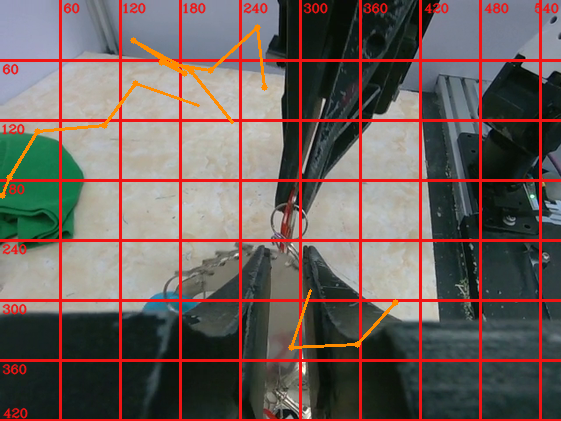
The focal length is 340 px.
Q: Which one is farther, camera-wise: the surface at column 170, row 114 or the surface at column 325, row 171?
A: surface at column 170, row 114
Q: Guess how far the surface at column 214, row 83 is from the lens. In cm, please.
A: 64.4
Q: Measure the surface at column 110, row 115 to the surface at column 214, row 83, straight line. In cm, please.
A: 19.3
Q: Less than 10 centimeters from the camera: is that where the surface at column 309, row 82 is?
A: No.
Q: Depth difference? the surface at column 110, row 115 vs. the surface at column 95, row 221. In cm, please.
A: 15.8
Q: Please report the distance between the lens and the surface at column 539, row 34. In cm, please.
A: 34.2
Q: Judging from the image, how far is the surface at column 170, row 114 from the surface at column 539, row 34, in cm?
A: 50.1
